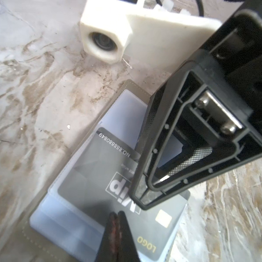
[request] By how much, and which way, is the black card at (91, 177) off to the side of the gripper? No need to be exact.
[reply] 2 centimetres to the left.
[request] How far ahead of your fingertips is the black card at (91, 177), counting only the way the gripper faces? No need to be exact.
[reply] Around 3 centimetres.
